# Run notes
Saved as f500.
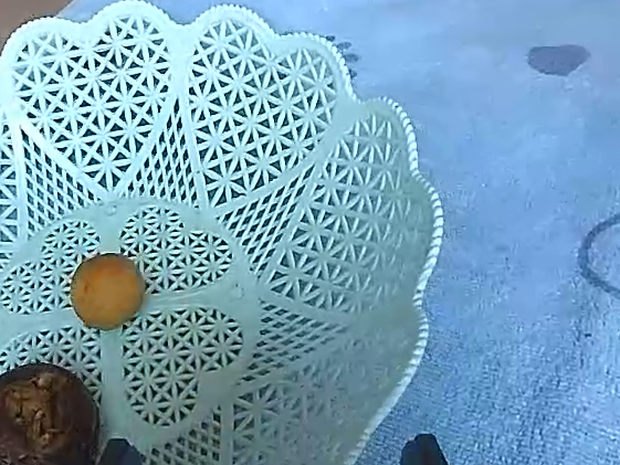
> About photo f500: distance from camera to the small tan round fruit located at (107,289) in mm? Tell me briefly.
224 millimeters or so.
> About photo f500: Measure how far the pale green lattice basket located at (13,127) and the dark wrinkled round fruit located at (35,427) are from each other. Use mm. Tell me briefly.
They're about 131 millimeters apart.
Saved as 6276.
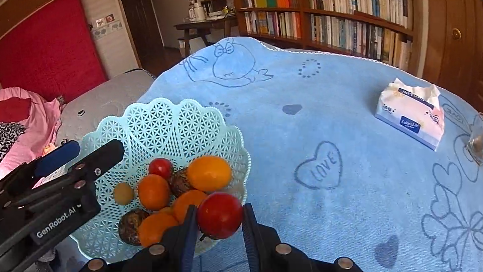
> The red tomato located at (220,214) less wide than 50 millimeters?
Yep
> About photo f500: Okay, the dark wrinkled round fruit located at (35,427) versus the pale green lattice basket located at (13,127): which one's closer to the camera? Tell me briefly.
Looks like the dark wrinkled round fruit.
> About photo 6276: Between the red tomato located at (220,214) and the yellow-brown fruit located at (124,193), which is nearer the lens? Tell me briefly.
I'd say the red tomato.
